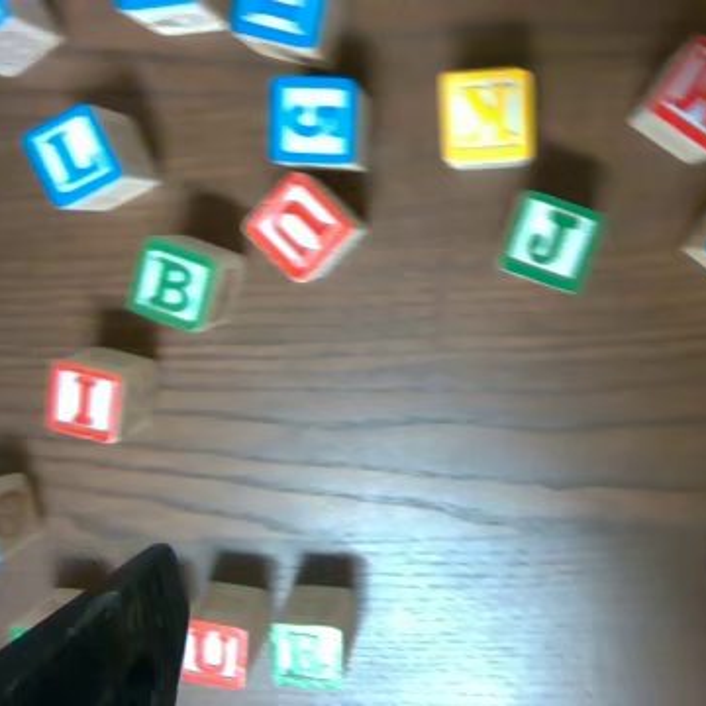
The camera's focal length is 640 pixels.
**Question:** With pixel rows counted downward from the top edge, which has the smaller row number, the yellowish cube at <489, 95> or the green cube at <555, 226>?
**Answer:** The yellowish cube.

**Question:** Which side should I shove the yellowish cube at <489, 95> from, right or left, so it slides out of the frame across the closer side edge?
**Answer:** Left.

